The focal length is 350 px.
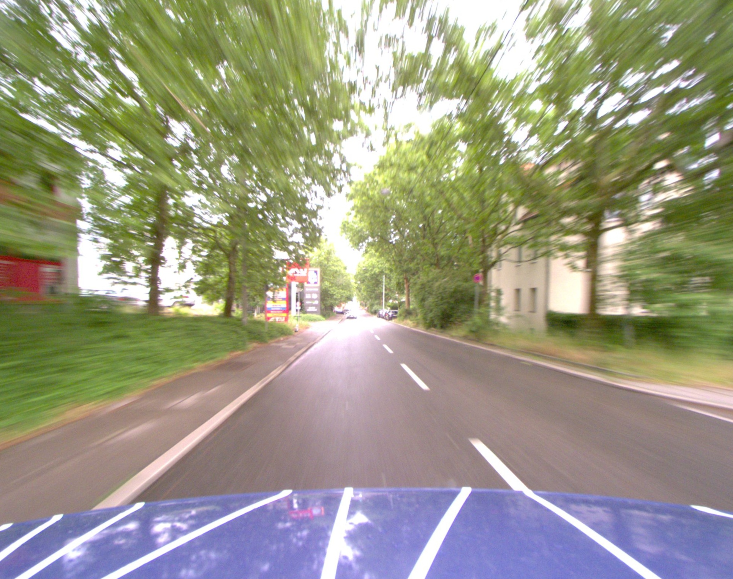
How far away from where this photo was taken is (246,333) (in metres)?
15.0

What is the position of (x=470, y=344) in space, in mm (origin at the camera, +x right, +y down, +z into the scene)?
(4359, 2396, 14931)

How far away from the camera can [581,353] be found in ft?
31.1

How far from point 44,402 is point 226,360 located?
5.61 m

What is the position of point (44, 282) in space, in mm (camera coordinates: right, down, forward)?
(-14004, -300, 14489)

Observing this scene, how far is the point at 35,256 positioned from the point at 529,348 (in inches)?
455

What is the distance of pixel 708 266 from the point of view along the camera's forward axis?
6383mm

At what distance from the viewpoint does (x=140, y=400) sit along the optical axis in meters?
5.83

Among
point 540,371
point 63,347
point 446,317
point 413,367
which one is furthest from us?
point 446,317

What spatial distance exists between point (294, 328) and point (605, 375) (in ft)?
67.6

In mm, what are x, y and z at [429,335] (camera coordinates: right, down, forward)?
(3844, 2888, 21783)

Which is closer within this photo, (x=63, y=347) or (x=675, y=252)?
(x=63, y=347)

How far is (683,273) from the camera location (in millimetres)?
6738

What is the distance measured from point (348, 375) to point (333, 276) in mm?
46067

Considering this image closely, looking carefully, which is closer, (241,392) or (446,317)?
(241,392)

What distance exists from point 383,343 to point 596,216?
32.9 ft

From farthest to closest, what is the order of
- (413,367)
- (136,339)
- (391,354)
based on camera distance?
(391,354) → (413,367) → (136,339)

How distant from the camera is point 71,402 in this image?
4823 mm

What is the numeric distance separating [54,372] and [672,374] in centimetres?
1064

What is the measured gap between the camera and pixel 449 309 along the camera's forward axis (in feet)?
64.5

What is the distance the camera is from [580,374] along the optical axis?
806 cm

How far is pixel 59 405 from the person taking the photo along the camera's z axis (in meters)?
4.67

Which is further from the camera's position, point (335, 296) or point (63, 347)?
point (335, 296)
